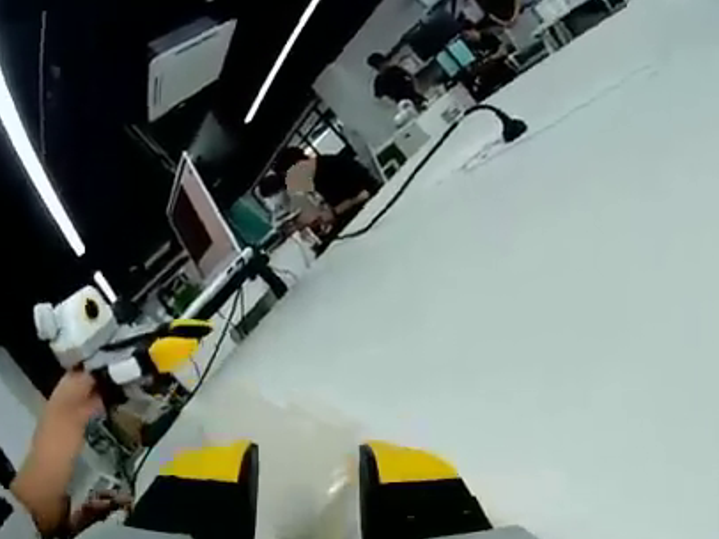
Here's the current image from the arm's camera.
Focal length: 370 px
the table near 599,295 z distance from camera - 0.14 m
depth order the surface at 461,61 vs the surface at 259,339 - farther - the surface at 461,61
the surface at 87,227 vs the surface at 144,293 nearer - the surface at 87,227
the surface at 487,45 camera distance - 3.64 m
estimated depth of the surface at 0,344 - 3.31 m
